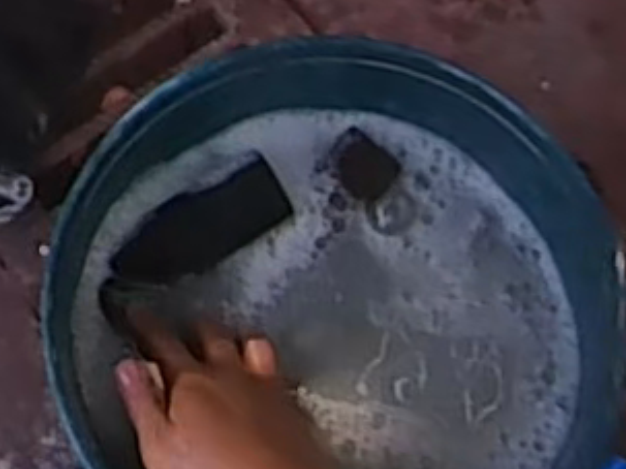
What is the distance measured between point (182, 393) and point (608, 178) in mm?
544

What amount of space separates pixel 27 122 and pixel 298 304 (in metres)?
0.31

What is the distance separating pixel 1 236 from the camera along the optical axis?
3.258 ft

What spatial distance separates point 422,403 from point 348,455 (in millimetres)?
51

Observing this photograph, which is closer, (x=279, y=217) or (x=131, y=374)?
(x=131, y=374)

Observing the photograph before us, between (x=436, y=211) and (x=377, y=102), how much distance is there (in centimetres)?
7.5

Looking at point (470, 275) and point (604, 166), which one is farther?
point (604, 166)

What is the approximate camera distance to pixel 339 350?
0.72 metres

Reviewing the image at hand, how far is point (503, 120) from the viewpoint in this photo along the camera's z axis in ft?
2.28

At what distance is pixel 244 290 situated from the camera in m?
0.73

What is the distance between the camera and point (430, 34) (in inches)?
42.60

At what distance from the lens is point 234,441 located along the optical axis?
0.61 m

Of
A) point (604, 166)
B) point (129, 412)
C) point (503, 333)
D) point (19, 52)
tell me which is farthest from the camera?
point (604, 166)

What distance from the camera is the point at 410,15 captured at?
42.86 inches

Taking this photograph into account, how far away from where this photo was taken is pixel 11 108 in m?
0.43

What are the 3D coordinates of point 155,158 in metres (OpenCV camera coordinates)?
(-0.094, -0.046, 0.739)

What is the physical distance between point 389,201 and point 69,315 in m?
0.21

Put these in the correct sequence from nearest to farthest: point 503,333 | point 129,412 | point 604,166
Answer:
point 129,412 < point 503,333 < point 604,166

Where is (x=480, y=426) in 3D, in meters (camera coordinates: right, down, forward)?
(0.093, 0.108, 0.701)

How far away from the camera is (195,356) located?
670 mm

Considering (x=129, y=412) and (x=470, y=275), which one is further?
(x=470, y=275)

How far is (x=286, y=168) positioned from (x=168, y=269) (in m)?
0.10

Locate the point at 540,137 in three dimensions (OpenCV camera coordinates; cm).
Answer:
(12.1, -5.1, 68.5)
